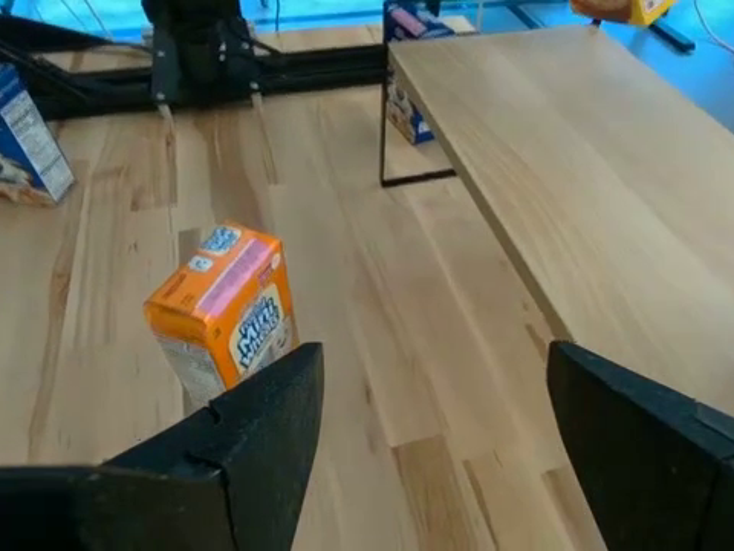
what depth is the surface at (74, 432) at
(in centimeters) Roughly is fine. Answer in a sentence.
The camera sees the surface at (74, 432) at a depth of 34 centimeters.
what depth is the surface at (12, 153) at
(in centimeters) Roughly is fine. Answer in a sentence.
The camera sees the surface at (12, 153) at a depth of 45 centimeters.
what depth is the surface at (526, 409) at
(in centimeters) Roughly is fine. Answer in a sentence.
The camera sees the surface at (526, 409) at a depth of 35 centimeters.
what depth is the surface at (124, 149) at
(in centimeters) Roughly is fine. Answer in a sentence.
The camera sees the surface at (124, 149) at a depth of 55 centimeters.
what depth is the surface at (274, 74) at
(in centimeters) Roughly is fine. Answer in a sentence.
The camera sees the surface at (274, 74) at a depth of 64 centimeters.
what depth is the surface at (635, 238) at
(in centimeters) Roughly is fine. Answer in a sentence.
The camera sees the surface at (635, 238) at a depth of 26 centimeters.
